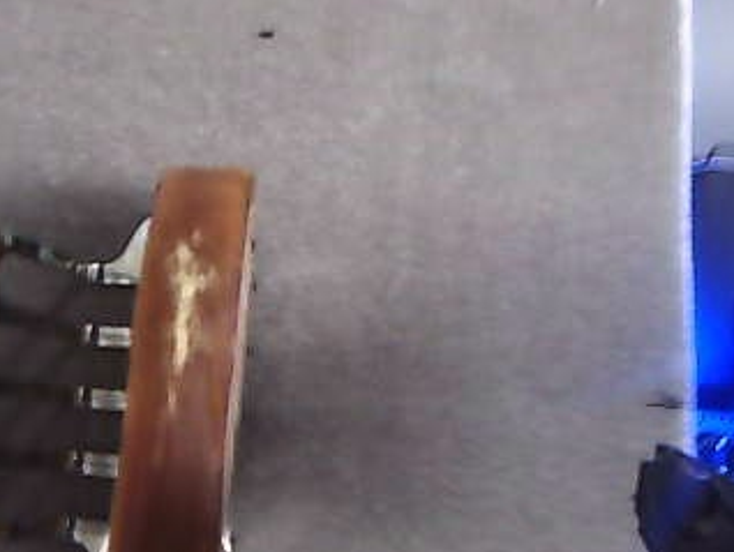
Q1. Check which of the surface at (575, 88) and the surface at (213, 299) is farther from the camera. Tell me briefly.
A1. Farther: the surface at (575, 88)

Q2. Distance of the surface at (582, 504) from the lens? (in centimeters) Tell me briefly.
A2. 30.1 centimetres, roughly.

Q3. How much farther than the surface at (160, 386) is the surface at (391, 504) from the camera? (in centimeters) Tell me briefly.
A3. Something like 13.4 centimetres.

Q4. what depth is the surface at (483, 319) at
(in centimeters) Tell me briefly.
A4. 31.2 centimetres or so.

